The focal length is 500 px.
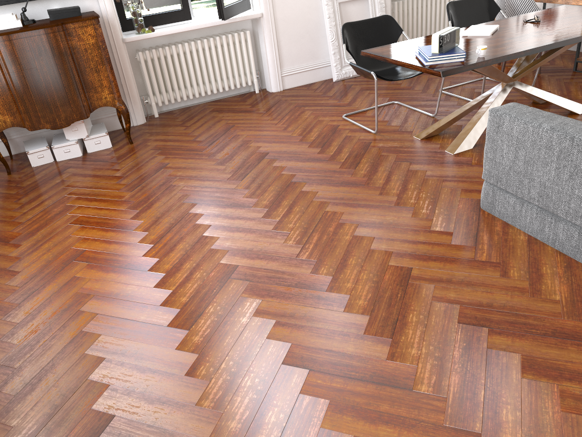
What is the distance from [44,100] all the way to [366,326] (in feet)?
12.1

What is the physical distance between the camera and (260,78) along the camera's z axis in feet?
20.8

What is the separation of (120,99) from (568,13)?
412 cm

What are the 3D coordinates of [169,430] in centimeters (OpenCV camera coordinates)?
(-48, 80, 201)

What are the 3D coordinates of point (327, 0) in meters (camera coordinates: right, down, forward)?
(0.42, -2.65, 5.83)

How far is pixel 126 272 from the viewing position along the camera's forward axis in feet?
9.98

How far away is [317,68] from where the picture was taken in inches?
244

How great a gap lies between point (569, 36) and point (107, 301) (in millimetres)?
3660

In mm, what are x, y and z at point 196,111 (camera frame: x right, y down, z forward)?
(-1090, -1360, 5803)

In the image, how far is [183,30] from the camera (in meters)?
5.37

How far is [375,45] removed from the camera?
4719mm

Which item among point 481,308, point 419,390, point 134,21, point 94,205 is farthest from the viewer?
point 134,21

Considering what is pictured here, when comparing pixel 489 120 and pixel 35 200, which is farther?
pixel 35 200

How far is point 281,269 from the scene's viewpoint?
2.88 m

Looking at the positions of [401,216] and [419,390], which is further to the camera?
[401,216]

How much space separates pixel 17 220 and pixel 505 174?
3.47 m

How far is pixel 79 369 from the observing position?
7.78 feet

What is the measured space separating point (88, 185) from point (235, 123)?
5.47ft

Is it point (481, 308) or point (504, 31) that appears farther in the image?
point (504, 31)

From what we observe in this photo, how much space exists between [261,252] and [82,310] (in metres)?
1.05

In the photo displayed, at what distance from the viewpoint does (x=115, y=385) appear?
2.25 meters

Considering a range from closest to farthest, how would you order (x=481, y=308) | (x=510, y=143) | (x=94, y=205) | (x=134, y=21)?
(x=481, y=308)
(x=510, y=143)
(x=94, y=205)
(x=134, y=21)

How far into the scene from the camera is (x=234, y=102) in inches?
233
